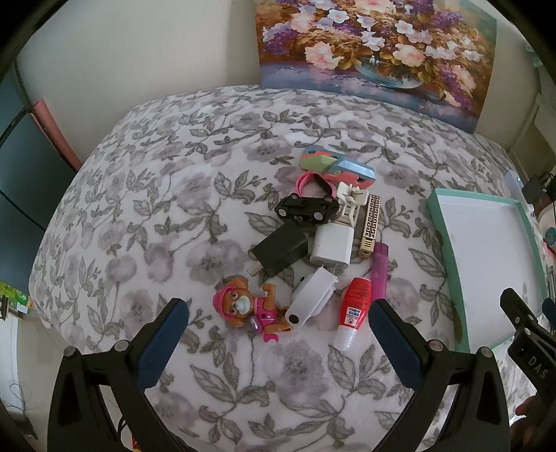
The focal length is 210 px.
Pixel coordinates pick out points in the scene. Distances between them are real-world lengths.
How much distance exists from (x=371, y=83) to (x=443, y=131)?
8.08 inches

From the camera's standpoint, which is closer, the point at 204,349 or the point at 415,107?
the point at 204,349

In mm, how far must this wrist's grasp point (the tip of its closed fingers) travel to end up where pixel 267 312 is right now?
70

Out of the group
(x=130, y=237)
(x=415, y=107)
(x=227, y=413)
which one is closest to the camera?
(x=227, y=413)

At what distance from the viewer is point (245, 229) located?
0.857 ft

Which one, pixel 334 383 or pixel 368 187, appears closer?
pixel 334 383

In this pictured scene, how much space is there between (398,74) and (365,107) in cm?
13.3

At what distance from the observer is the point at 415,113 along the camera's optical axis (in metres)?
0.370

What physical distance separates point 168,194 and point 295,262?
0.223 metres

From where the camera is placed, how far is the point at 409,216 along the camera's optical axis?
0.251 metres

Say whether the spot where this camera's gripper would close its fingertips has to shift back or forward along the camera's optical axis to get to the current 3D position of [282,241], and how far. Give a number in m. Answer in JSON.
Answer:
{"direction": "forward", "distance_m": 0.077}

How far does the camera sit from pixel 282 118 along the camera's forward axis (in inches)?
14.43

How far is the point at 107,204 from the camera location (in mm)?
313

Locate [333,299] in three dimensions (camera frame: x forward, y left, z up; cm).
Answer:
(21.5, -6.0, -6.4)

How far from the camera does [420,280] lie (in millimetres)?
212

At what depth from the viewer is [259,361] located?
19.1 cm

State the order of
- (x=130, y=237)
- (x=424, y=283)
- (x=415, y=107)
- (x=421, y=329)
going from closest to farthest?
(x=421, y=329) < (x=424, y=283) < (x=130, y=237) < (x=415, y=107)

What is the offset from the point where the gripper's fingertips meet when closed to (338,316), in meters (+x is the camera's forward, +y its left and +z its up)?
(0.075, -0.064, -0.046)

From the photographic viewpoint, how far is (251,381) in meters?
0.181

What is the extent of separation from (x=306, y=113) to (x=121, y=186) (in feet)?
1.300

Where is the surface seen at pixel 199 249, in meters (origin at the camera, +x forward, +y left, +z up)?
(0.253, 0.097, -0.013)

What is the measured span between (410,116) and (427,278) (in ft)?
1.269

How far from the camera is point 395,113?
1.201ft

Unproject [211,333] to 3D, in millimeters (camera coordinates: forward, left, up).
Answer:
(207, 70, -102)

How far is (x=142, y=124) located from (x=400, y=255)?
653mm

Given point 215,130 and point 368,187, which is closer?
point 368,187

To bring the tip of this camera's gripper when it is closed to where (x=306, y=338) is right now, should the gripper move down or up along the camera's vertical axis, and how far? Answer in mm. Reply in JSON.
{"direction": "down", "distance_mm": 66}
